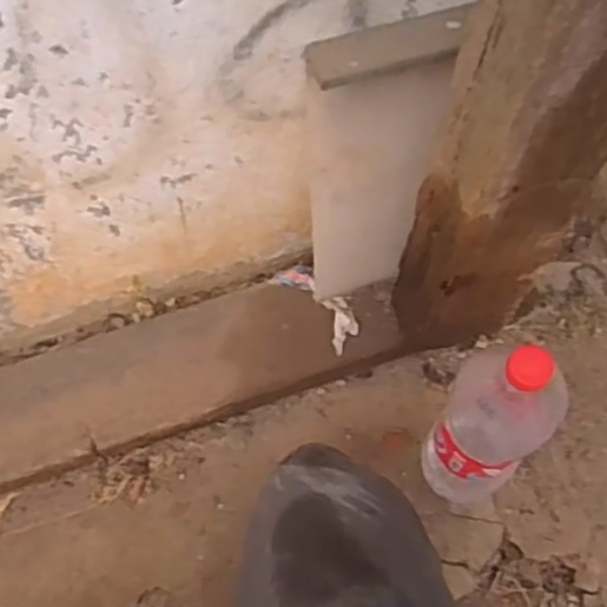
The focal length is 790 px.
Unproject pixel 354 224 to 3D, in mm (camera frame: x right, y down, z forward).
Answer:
(49, -74, 767)

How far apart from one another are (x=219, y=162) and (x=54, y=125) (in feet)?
0.499

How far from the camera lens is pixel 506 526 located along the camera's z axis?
2.662 ft

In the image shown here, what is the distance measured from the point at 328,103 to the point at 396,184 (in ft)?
0.426

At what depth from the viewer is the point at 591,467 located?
844 millimetres

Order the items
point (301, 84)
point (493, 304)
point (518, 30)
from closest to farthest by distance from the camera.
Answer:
point (518, 30), point (301, 84), point (493, 304)

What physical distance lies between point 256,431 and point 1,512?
27.8cm

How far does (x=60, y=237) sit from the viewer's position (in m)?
0.699

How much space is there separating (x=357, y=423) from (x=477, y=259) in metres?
0.280

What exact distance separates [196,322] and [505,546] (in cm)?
40.4

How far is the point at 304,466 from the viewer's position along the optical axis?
635 mm

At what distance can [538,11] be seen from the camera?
42.6cm

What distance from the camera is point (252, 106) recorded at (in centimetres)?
62.6

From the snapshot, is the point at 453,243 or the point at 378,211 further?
the point at 378,211

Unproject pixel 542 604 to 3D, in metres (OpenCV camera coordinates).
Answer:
(0.250, 0.314, 0.790)

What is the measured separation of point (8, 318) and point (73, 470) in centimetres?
16.9

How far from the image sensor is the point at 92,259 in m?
0.750

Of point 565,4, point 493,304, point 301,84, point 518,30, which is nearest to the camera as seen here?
point 565,4

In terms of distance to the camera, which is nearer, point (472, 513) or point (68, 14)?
point (68, 14)

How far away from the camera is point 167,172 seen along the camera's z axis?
0.668 meters

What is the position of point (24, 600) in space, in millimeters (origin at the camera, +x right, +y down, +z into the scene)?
(-285, 303, 773)

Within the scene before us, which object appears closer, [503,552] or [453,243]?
[453,243]

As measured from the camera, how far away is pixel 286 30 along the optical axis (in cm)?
57.0
